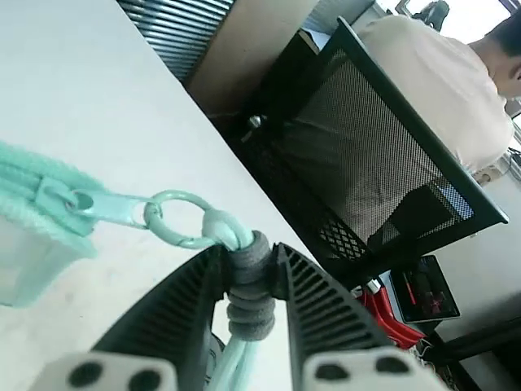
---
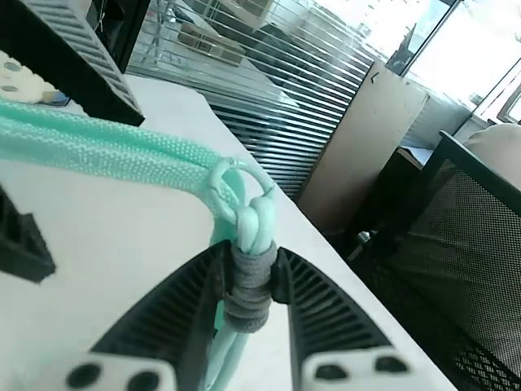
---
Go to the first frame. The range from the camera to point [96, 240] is 32.4 cm.
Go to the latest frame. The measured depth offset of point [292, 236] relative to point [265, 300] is 40.5 cm.
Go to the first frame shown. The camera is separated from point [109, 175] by 37.5 cm.
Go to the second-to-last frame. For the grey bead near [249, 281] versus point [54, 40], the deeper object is point [54, 40].
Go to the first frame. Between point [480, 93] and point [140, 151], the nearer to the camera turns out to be point [140, 151].
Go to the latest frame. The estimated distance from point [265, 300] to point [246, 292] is 0.8 cm.
